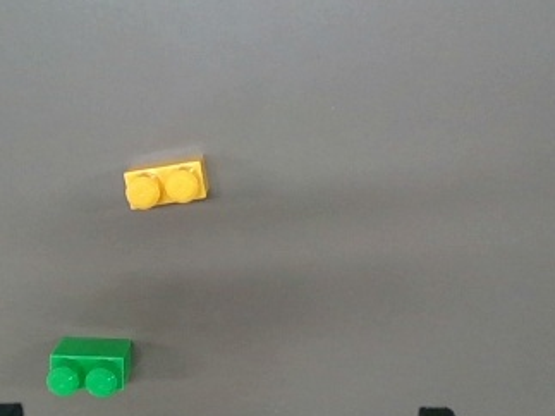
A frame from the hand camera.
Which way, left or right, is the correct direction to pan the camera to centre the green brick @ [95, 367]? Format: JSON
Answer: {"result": "left"}
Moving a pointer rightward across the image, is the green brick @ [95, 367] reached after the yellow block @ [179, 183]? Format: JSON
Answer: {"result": "no"}
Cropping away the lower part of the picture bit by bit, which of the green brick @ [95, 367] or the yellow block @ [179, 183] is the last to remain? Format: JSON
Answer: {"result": "the yellow block"}
